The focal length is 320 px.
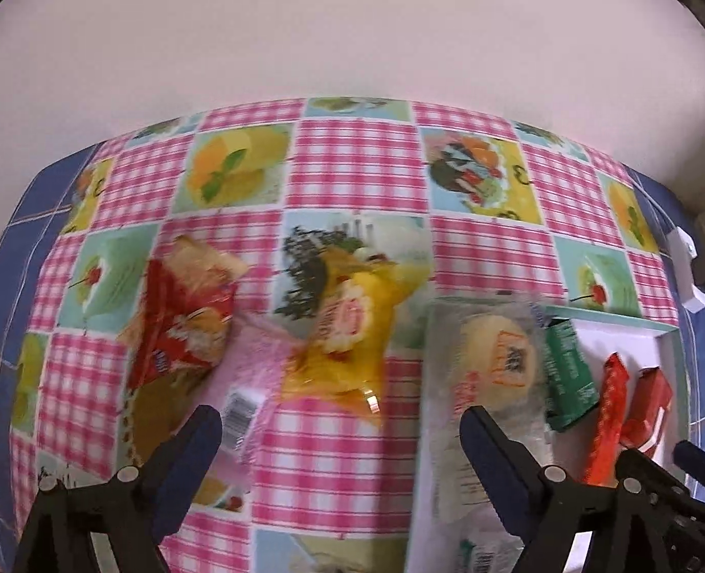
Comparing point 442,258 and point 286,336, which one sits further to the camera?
point 442,258

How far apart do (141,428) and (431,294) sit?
0.248 m

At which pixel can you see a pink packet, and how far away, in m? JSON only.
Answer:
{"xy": [248, 381], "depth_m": 0.170}

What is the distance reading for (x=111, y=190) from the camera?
0.290m

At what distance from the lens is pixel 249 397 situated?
16.6 centimetres

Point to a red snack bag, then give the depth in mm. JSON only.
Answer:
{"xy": [182, 319], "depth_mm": 150}

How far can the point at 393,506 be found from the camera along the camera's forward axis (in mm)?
166

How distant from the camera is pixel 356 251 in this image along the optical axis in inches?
9.68

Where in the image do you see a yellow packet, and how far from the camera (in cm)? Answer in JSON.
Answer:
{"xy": [350, 329], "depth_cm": 16.8}

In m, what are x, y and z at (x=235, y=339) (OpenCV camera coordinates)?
(-0.073, 0.032, 0.184)

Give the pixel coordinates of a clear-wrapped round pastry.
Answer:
[494,360]

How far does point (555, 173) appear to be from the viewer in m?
0.294

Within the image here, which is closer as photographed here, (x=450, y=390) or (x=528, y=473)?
(x=528, y=473)

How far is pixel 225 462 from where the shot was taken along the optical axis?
151 mm

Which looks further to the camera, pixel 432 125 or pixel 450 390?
pixel 432 125

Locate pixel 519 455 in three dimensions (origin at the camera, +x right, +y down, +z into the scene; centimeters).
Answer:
(5.0, 4.7, 7.2)

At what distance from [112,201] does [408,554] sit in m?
0.449

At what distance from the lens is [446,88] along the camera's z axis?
1.015 feet

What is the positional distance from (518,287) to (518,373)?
102 mm

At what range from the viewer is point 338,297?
17.8cm

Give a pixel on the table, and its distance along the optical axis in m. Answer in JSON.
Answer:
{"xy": [350, 140], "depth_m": 0.297}

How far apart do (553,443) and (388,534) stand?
13.7 cm
